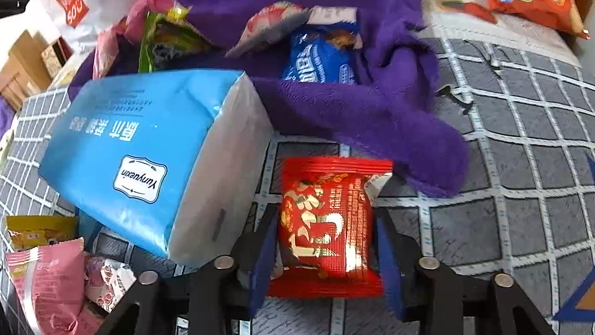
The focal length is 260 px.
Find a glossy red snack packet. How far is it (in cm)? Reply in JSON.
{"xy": [329, 194], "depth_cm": 10.6}
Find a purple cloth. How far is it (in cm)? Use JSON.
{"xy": [383, 116], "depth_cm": 11.8}
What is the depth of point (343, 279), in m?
0.093
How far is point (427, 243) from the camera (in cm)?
11.2
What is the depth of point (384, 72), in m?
0.135
